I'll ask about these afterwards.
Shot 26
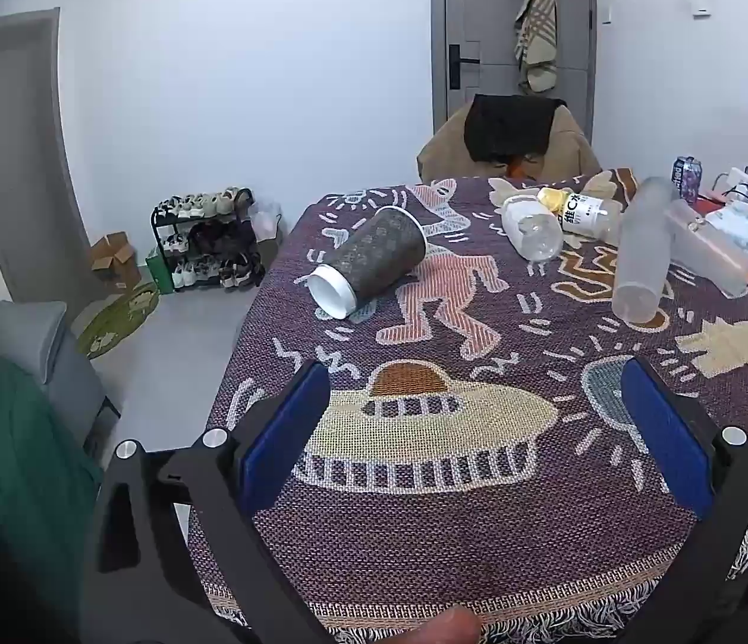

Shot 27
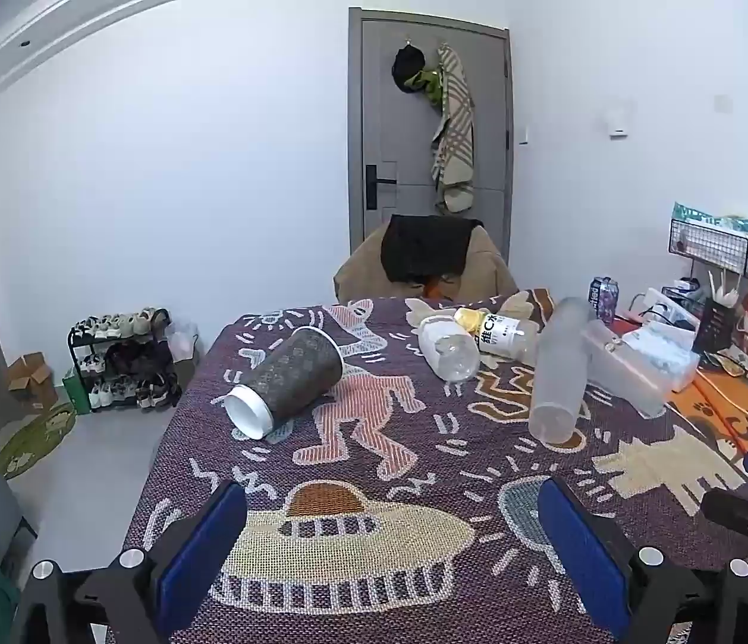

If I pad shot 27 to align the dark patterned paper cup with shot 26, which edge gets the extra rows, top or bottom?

bottom

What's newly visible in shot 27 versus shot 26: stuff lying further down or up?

up

